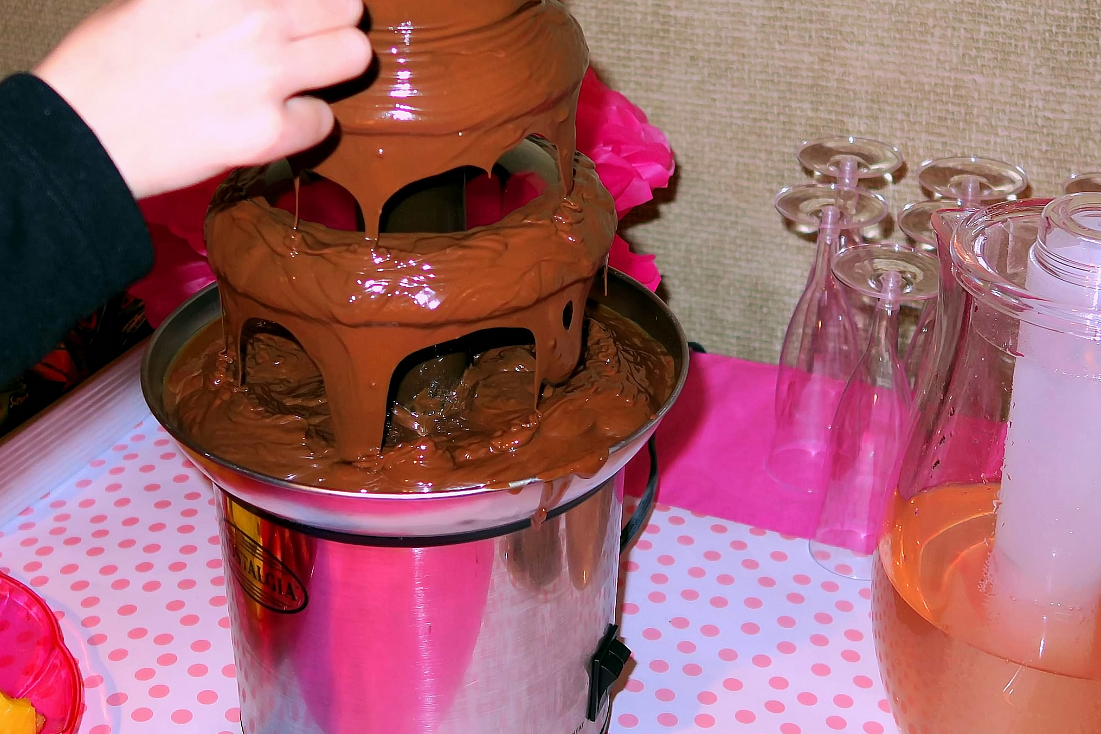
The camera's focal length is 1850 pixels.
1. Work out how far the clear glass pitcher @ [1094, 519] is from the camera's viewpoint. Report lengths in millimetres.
about 694 mm
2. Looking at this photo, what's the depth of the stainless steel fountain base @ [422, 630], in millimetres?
about 701 mm
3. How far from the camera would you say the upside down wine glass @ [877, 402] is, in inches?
about 36.5 in
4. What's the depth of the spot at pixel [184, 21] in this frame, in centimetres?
about 61.3 cm
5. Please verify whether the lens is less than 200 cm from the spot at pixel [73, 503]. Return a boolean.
true
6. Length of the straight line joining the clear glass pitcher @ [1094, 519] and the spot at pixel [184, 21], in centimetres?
about 37.9 cm
